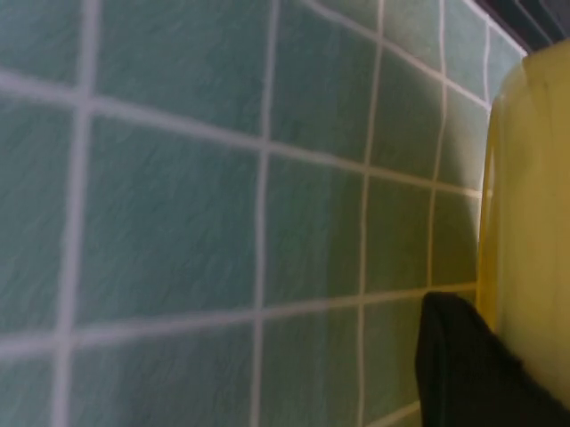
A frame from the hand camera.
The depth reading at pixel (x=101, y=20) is 0.114 m.
